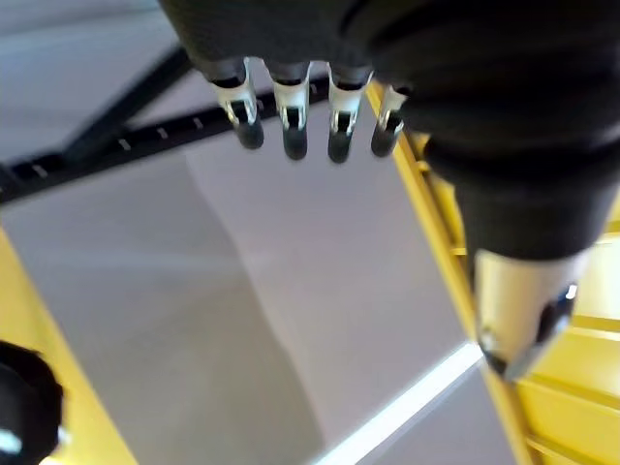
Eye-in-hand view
Input: what depth is the point at (176, 386) at
(Unit: mm)
Output: roughly 703 mm
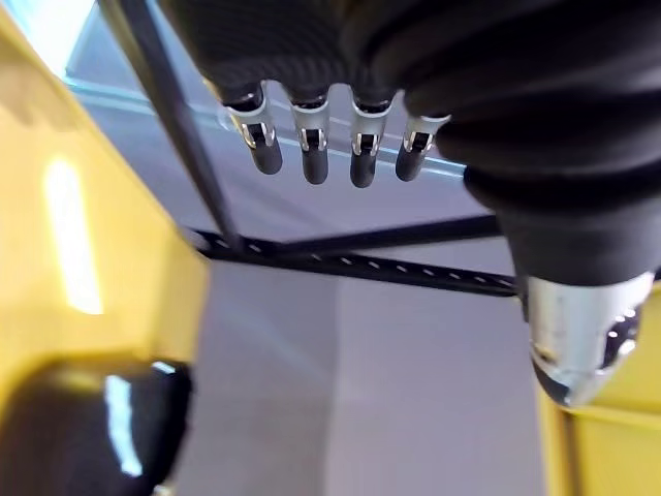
Input: what depth is the point at (20, 268) at
(Unit: mm)
Output: roughly 167 mm
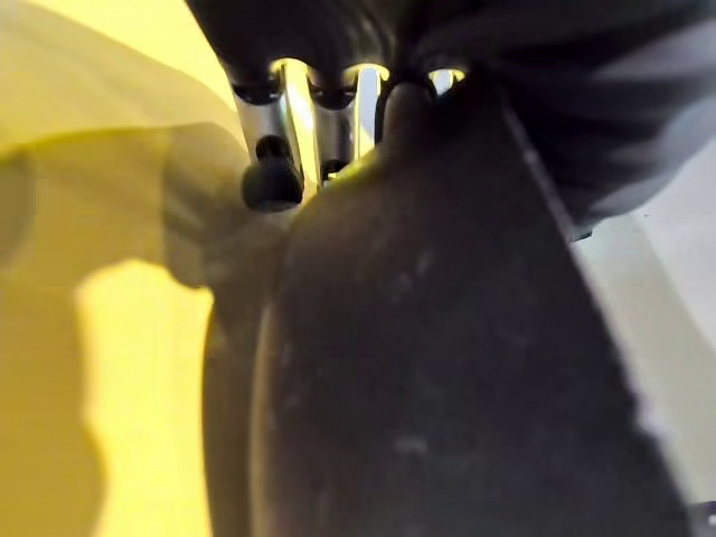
Input: what depth is the point at (175, 435) at
(Unit: mm)
Output: roughly 75 mm
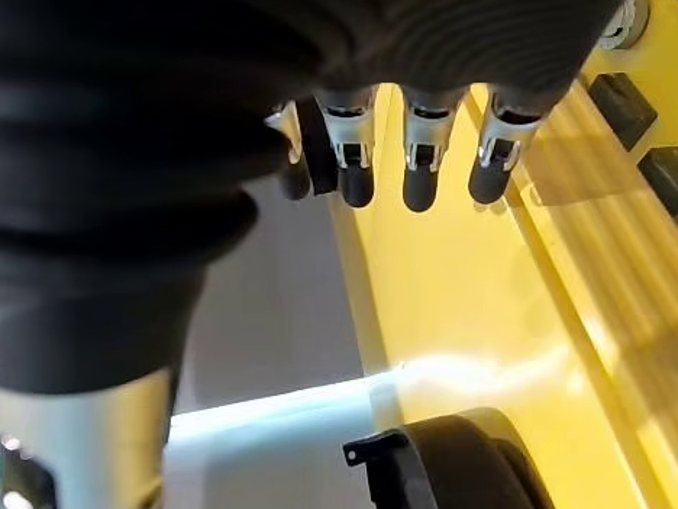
Input: what depth is the point at (322, 21) at
(Unit: mm)
Output: roughly 67 mm
